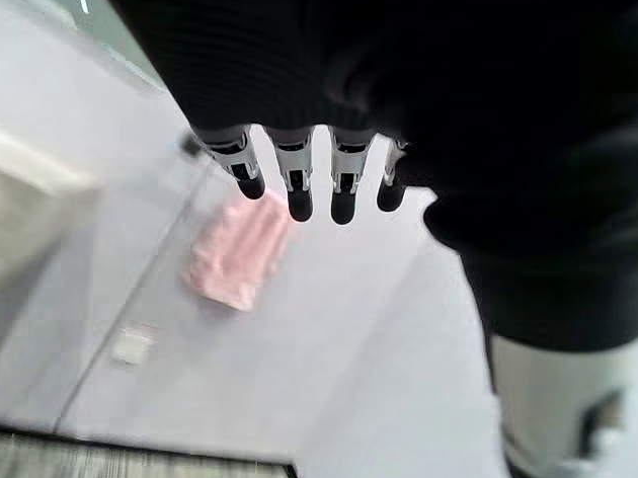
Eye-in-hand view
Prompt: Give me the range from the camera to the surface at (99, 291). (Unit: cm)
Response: 71.1 centimetres

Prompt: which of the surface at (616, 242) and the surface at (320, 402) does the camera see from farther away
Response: the surface at (320, 402)

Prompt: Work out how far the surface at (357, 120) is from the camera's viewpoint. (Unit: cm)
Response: 9.4 centimetres

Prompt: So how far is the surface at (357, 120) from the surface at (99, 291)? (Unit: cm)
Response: 80.5 centimetres

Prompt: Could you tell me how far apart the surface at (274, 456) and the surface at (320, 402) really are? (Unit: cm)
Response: 21.8 centimetres

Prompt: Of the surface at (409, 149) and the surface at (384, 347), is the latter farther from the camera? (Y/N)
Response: Y

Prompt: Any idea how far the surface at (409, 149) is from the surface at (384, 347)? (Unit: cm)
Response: 101.0 centimetres

